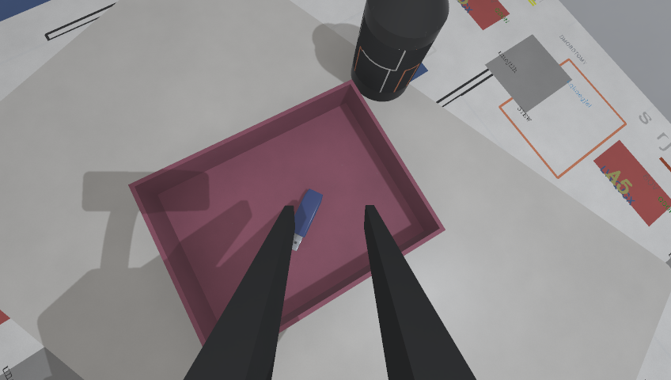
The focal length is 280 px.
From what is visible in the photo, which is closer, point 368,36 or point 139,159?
point 368,36

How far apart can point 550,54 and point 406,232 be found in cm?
23.9

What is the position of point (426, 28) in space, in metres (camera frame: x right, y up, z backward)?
(0.057, 0.102, -0.177)

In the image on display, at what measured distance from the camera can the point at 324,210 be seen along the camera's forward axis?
0.754 feet

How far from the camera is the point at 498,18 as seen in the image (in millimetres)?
288

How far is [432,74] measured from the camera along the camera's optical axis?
26.8 cm

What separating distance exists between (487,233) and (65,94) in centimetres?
37.3

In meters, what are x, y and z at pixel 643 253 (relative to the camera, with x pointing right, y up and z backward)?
(0.271, -0.056, -0.248)

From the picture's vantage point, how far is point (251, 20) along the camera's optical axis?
10.37 inches

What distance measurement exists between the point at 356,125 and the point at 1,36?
12.31 inches

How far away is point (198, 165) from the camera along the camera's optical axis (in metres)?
0.214

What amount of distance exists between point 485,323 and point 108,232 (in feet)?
0.993

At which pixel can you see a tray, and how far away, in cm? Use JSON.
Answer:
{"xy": [267, 173], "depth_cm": 23.2}

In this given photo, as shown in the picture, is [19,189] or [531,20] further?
[531,20]

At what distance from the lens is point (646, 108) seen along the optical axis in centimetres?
28.1

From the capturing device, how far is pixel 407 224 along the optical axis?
0.233 meters

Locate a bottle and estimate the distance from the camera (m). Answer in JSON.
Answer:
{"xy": [394, 44], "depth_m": 0.187}

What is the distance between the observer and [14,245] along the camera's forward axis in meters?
0.209

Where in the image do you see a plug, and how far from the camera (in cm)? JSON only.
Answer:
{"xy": [305, 215], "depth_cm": 22.1}

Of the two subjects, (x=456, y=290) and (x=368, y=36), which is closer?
(x=368, y=36)
